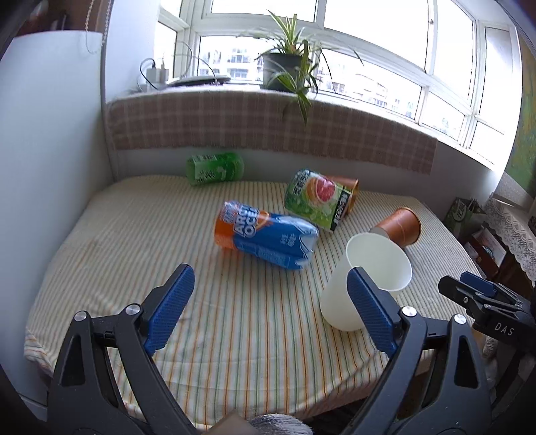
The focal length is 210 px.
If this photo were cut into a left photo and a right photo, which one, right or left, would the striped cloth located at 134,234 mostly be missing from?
right

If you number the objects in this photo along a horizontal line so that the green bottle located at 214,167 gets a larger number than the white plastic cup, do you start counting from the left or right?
right

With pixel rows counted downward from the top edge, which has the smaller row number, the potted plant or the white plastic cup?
the potted plant

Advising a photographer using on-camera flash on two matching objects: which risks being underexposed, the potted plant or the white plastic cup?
the potted plant

